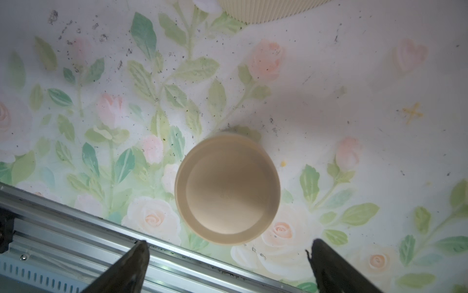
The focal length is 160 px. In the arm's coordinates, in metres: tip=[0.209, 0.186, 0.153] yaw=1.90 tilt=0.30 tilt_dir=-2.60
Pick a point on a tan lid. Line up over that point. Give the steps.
Tan lid: pixel (228, 190)
Spot straight below the gripper: (233, 212)
Error right in the image ≈ -0.005 m
Error up in the image ≈ 0.016 m
Image right, in the arm's axes = (cos(yaw), sin(yaw)) = (cos(1.90), sin(1.90)) = (-0.323, 0.946)
Image up, in the arm's axes = (-sin(yaw), cos(yaw)) = (-0.946, -0.323)
Move = error right * image right + error up * image up = -0.005 * (-0.323, 0.946) + 0.016 * (-0.946, -0.323) = (-0.014, -0.010) m
New position = tip + move = (0.209, 0.186) + (-0.014, -0.010) = (0.195, 0.176) m
Distance to move = sqrt((-0.014)^2 + (-0.010)^2) = 0.017 m
Lined up to begin with (within 0.02 m)? 0.017 < 0.02, so yes
